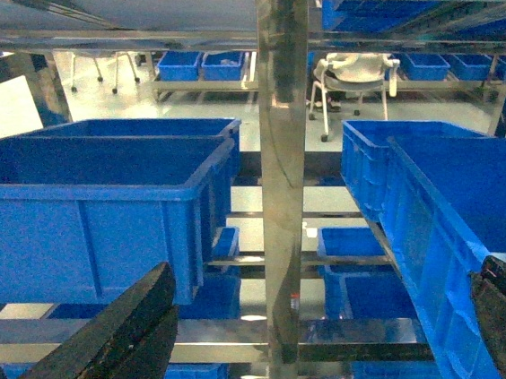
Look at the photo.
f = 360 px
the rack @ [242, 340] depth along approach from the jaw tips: 22 cm
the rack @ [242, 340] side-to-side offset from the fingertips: left 7 cm
